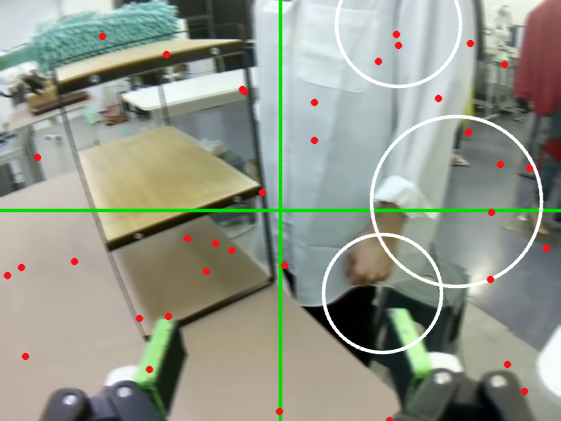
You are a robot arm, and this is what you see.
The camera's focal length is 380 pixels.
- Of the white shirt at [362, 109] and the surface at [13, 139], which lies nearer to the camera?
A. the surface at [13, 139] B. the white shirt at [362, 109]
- B
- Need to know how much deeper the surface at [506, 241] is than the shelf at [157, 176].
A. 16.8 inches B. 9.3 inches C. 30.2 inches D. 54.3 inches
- D
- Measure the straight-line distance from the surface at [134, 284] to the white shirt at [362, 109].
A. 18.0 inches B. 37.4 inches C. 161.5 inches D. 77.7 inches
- A
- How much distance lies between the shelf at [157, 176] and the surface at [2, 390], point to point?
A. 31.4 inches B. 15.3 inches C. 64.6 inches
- B
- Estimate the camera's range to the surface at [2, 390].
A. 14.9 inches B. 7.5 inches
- A
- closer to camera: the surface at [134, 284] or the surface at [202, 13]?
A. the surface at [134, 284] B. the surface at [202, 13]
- A
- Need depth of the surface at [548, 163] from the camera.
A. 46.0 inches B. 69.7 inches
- B
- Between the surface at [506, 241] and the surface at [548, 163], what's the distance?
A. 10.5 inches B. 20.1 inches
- B
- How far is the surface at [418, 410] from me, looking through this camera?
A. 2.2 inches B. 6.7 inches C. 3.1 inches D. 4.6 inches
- C
